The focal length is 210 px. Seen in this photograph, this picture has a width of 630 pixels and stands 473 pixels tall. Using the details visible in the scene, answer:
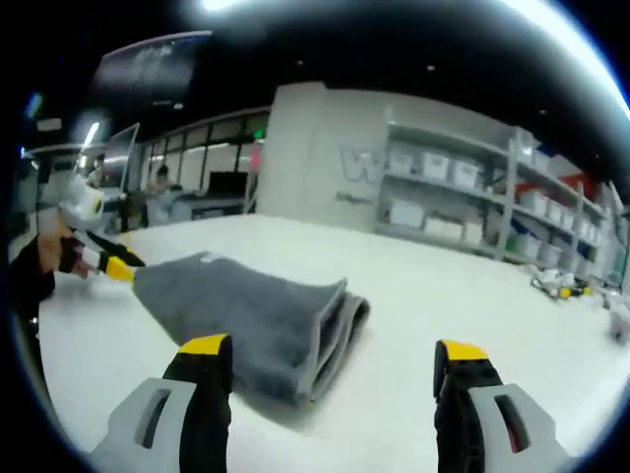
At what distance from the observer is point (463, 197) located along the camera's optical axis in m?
2.381

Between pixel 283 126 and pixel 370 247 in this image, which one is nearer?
pixel 370 247

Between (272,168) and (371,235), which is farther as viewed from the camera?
(272,168)

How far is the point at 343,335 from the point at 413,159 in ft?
7.867

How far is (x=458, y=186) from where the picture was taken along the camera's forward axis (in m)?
1.793

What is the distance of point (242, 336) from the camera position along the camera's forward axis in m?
0.170

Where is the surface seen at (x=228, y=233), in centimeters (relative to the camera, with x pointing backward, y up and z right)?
(-67.4, 4.9, -34.6)

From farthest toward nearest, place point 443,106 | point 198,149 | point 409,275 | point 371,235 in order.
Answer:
1. point 198,149
2. point 443,106
3. point 371,235
4. point 409,275

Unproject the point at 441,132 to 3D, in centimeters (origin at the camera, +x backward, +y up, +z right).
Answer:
(-175.8, 122.5, 121.6)

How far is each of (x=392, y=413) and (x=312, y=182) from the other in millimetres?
2997

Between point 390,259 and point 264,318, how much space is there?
51.0 cm

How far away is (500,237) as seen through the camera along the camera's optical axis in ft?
5.717

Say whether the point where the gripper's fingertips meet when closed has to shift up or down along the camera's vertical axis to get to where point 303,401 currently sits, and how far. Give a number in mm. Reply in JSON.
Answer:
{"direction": "down", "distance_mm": 54}

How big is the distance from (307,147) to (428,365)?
299.4 cm

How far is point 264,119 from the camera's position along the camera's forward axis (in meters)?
3.429

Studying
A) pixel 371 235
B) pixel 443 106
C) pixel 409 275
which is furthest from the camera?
pixel 443 106

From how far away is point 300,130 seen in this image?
2.680 m

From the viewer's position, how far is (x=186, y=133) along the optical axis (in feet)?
12.751

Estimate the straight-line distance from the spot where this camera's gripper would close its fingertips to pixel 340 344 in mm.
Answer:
79

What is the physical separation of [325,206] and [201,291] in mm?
2807

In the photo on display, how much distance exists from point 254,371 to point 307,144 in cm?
301.8

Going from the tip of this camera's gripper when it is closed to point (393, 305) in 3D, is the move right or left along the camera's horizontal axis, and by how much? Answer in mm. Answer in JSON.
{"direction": "right", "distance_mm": 101}

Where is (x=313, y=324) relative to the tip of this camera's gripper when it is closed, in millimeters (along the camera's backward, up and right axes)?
(-50, -14, -24)

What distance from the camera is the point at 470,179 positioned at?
177.1 centimetres

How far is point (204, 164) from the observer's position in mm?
3940

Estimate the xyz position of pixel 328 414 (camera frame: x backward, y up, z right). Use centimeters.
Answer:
(-13.0, -13.5, 0.0)
